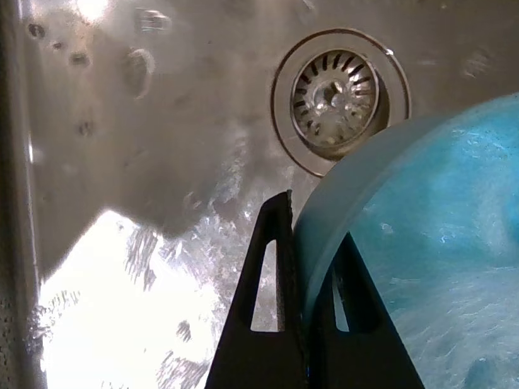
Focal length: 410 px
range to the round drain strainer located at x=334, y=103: 31.4 centimetres.
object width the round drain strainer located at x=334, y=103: 6.7 centimetres.
